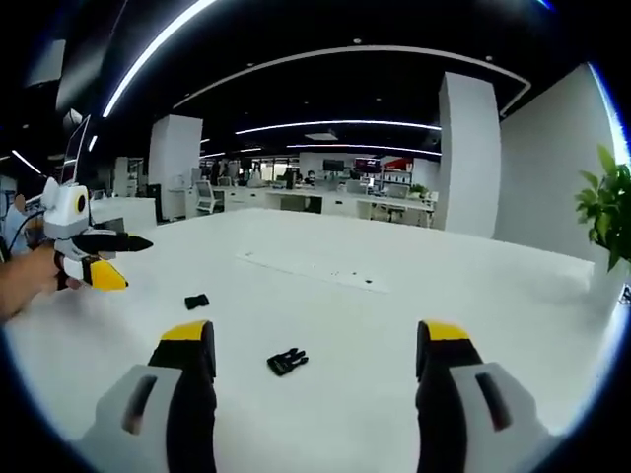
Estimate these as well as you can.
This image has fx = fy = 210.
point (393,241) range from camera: 53.7 cm
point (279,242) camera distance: 47.8 cm
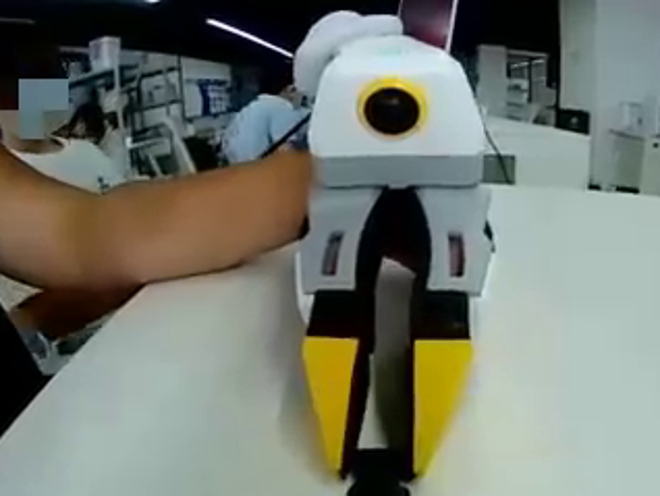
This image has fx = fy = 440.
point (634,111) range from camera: 353.5 cm
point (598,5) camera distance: 341.6 cm
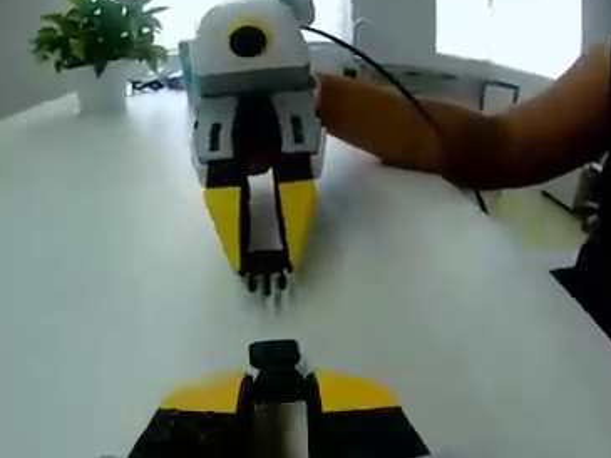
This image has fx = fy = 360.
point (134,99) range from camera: 83.4 cm
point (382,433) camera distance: 7.3 cm
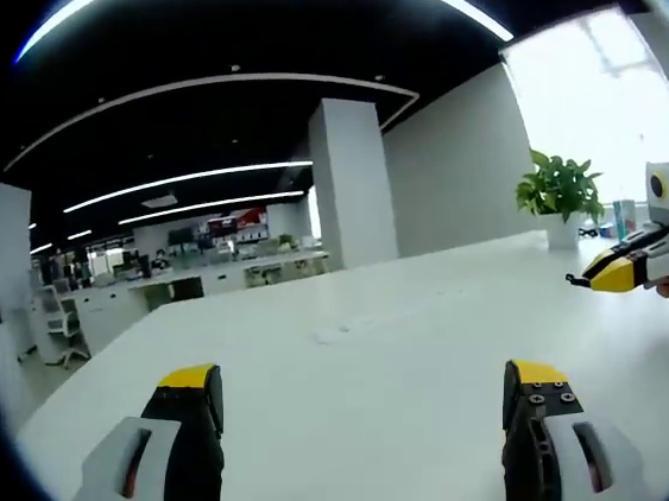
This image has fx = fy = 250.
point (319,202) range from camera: 295.7 cm
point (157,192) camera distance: 418.6 cm
